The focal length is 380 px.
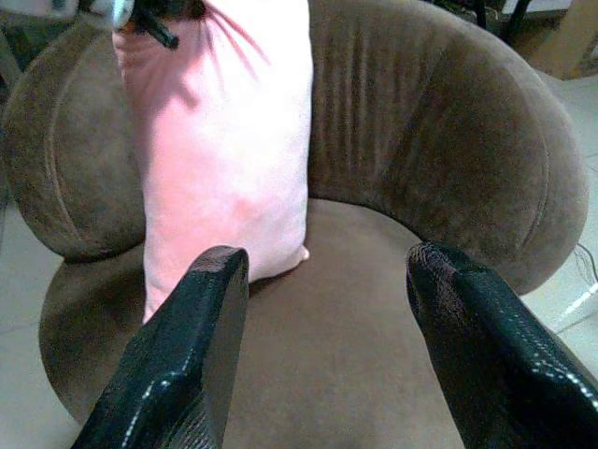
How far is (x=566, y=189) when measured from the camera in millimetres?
520

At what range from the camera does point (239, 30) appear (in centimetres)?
40.5

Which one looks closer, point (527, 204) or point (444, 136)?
point (527, 204)

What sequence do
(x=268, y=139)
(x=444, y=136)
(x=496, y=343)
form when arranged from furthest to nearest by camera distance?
(x=444, y=136), (x=268, y=139), (x=496, y=343)

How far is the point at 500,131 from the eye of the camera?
0.559m

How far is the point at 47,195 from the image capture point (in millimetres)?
528

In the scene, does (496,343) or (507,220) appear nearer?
(496,343)

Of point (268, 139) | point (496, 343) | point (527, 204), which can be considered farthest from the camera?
point (527, 204)

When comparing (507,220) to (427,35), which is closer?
(507,220)

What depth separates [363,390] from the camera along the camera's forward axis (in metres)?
0.472

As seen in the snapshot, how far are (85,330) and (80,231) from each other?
14.6 centimetres

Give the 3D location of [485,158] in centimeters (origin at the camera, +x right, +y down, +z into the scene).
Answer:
(28.7, -9.3, 57.2)

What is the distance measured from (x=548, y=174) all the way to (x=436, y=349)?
54.8 cm

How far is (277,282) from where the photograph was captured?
1.910 feet

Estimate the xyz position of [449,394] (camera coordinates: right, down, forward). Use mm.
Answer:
(32, 37, 79)

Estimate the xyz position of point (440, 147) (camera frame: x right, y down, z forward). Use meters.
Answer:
(0.241, -0.120, 0.631)

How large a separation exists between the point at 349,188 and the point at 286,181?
278 millimetres

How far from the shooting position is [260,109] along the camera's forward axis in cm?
44.1

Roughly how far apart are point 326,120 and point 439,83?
0.652 feet

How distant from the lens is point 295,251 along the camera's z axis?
1.878 feet

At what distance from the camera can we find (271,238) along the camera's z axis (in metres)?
0.514

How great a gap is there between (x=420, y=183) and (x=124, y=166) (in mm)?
494

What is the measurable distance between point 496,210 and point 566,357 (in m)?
0.568
